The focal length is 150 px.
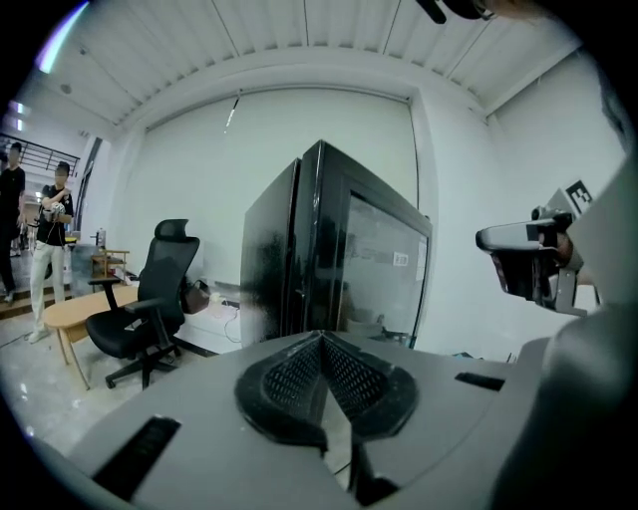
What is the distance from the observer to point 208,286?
1.11 m

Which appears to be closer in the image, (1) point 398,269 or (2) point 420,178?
(1) point 398,269

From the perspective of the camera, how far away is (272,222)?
17.1cm

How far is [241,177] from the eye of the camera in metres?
1.08

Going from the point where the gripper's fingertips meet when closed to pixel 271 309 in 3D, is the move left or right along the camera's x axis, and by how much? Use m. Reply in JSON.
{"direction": "left", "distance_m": 0.061}

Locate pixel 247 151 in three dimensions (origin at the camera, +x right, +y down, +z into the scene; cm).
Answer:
(-60.4, -89.0, 106.7)

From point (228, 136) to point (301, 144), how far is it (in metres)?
0.73

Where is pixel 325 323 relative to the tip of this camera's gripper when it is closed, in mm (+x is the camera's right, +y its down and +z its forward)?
(-2, 8, 20)

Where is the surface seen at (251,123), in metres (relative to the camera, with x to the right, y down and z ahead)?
(-0.615, -1.226, 1.050)

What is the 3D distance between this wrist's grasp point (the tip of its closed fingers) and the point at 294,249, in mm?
70

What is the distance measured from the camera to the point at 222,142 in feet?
3.49

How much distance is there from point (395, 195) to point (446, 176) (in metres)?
1.17

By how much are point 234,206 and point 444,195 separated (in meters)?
1.58

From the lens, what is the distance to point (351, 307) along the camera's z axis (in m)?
0.15

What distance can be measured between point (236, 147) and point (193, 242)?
2.962ft

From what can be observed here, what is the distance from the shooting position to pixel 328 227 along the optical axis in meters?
0.13

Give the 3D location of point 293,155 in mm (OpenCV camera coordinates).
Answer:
(-198, -796, 1060)

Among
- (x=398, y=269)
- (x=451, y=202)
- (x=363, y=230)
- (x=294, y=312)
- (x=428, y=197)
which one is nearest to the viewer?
(x=294, y=312)

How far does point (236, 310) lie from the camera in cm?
101.7

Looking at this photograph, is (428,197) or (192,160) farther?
(192,160)

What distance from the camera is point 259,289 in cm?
20.4

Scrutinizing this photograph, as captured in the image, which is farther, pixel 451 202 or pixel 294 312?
pixel 451 202

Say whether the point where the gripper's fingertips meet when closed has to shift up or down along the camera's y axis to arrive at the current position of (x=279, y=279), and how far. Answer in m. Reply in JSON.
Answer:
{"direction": "up", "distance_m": 0.029}

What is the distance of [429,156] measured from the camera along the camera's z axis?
89.0cm

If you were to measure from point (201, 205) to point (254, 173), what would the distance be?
1.833ft

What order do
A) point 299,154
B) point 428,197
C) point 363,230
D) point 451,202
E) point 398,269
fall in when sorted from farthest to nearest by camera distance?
point 299,154
point 428,197
point 451,202
point 398,269
point 363,230

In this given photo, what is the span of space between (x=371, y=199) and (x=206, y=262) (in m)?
1.40
